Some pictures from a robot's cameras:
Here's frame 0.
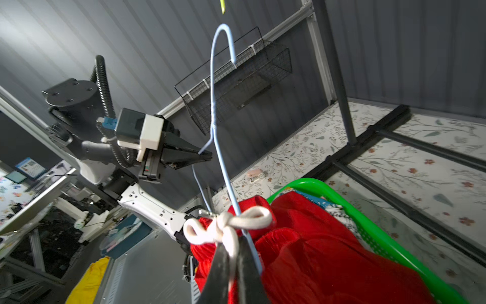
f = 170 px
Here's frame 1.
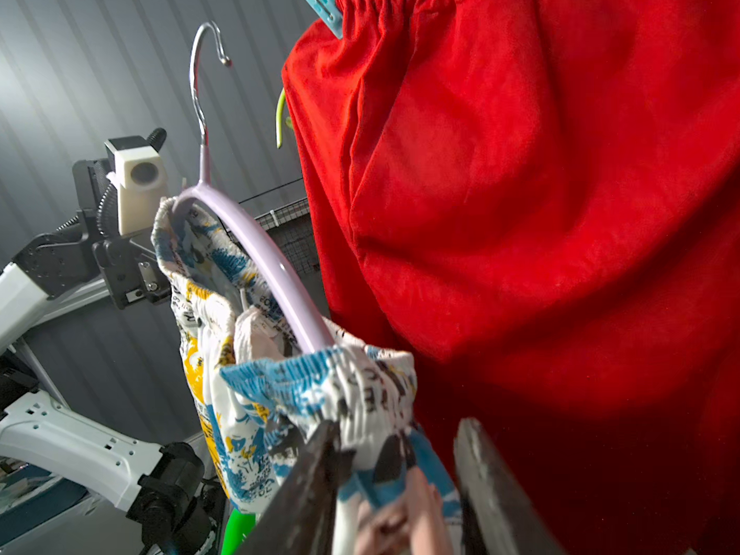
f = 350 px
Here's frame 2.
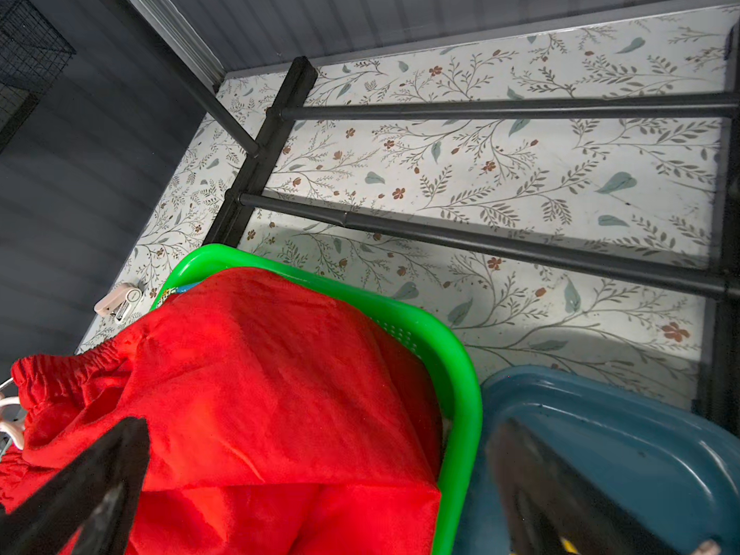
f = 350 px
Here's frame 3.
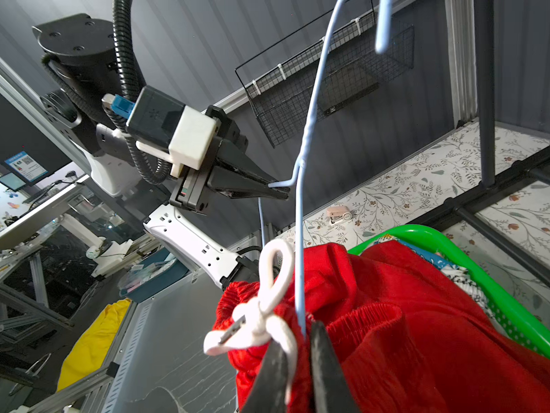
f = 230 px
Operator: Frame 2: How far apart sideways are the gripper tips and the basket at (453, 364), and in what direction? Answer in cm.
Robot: 9.1 centimetres right.
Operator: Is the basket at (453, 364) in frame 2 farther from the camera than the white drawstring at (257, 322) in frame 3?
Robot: Yes.
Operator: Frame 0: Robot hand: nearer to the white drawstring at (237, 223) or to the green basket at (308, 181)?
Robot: The white drawstring.
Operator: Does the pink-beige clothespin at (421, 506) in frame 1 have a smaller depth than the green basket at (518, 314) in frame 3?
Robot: Yes.
